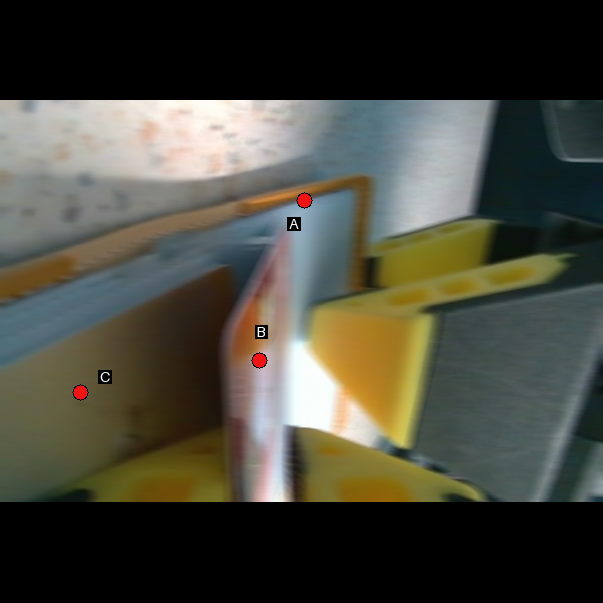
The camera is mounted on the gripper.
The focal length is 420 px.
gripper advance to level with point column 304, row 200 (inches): 1.7
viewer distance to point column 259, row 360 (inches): 3.1
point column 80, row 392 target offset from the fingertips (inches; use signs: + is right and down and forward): -1.1, -1.2, -0.7
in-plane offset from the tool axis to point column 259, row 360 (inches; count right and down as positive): -0.1, -1.0
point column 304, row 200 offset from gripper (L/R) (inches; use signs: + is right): 0.4
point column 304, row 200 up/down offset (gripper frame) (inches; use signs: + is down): -1.8
